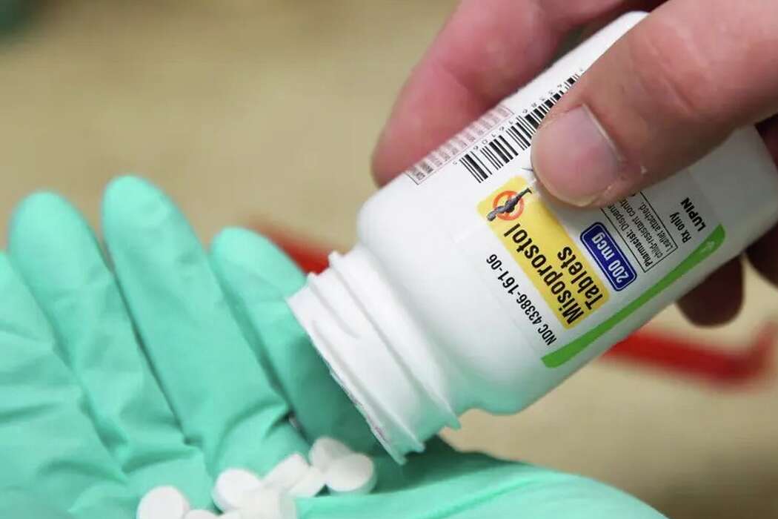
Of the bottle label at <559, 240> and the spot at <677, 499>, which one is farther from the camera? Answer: spot at <677, 499>
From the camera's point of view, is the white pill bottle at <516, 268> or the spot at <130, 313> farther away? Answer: spot at <130, 313>
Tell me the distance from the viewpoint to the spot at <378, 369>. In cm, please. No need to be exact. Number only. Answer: 23
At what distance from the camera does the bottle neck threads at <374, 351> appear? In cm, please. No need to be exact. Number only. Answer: 22
